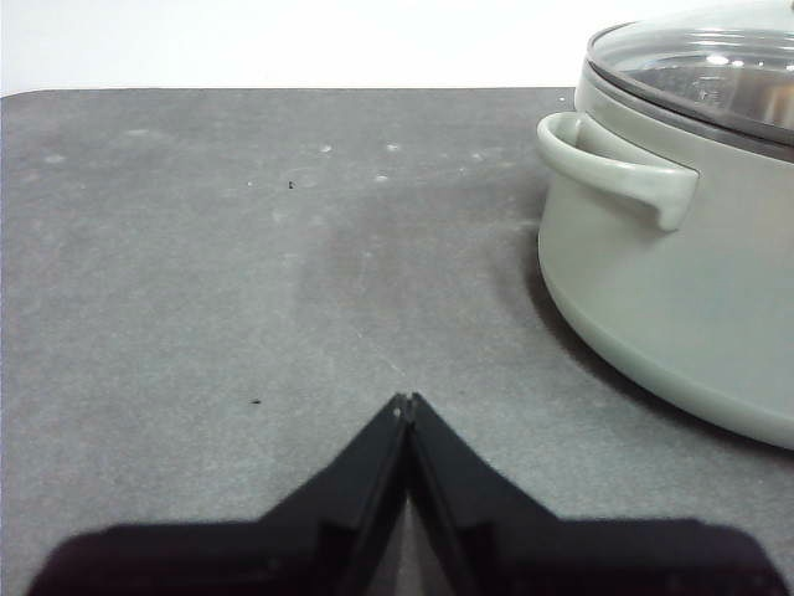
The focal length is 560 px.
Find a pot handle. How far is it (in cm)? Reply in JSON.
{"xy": [654, 180], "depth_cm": 20.3}
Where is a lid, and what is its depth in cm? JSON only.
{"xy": [717, 65], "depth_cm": 33.5}
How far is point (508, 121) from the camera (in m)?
0.609
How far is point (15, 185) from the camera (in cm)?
45.5
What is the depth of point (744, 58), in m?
0.335
